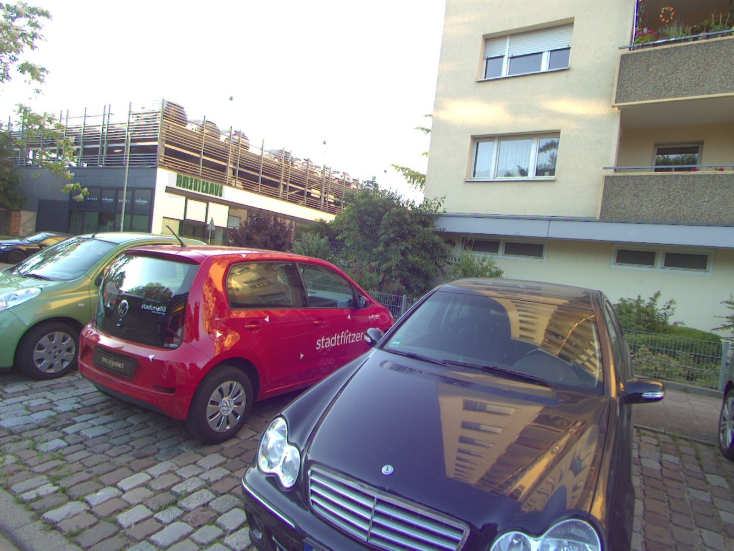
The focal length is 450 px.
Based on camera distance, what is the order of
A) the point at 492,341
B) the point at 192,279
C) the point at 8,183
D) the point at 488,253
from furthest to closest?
1. the point at 8,183
2. the point at 488,253
3. the point at 492,341
4. the point at 192,279

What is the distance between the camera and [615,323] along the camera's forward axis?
11.1ft

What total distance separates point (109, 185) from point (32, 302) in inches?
1143

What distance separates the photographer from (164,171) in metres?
27.8

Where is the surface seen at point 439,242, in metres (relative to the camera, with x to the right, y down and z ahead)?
(1.93, -0.85, 12.21)

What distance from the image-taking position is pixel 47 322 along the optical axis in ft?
15.4

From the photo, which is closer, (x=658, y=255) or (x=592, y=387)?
(x=592, y=387)

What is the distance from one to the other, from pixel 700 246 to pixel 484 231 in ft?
15.2

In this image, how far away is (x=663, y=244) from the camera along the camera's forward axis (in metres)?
9.90

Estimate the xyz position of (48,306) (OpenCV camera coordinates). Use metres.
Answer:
(-3.24, 0.31, 4.58)

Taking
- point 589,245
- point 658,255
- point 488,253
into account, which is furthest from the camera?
point 488,253

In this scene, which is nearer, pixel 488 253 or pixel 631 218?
pixel 631 218

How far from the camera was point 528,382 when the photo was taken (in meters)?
4.39

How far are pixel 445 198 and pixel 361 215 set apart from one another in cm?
246

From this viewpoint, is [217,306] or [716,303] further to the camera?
[716,303]

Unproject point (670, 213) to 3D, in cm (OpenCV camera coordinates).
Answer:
(673, -131, 1011)

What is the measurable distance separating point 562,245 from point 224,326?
10.3 meters

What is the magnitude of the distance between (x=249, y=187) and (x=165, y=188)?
6696mm

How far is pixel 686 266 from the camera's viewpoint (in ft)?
34.0

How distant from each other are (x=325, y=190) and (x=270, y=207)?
697 centimetres

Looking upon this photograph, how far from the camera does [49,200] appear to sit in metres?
33.2

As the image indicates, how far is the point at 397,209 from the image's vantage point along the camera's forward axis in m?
12.4

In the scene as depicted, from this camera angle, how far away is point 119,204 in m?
29.1
